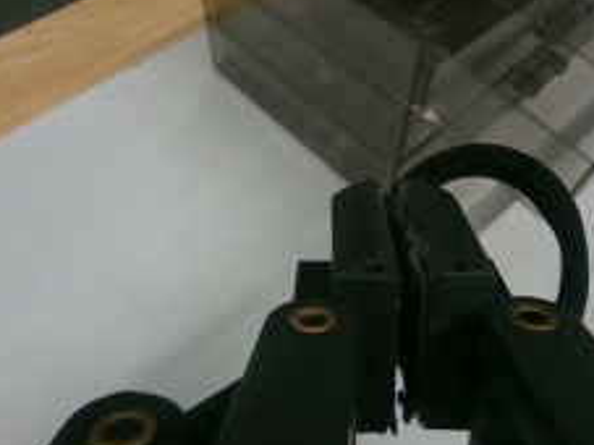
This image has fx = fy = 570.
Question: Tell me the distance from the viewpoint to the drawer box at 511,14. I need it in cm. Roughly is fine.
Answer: 22 cm

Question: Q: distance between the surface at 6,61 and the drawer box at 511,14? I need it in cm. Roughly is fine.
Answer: 29 cm

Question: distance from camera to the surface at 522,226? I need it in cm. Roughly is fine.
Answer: 27 cm

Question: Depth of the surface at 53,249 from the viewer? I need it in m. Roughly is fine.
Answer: 0.26 m

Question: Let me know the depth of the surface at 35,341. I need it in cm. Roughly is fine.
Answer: 24 cm

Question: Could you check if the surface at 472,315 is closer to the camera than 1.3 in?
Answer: no

